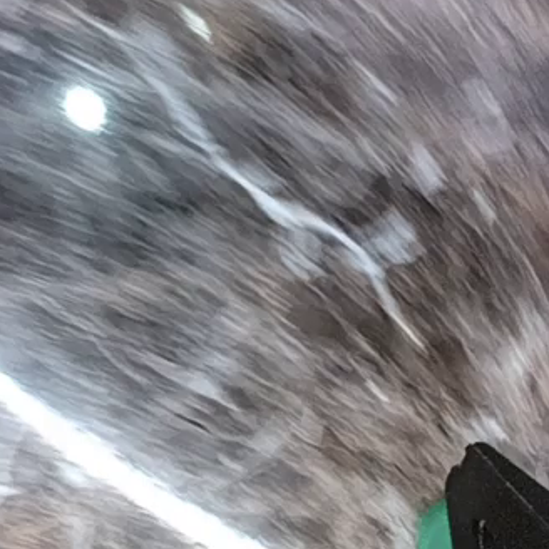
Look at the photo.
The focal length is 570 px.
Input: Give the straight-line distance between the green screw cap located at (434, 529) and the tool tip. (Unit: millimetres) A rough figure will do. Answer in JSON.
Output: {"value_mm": 185}
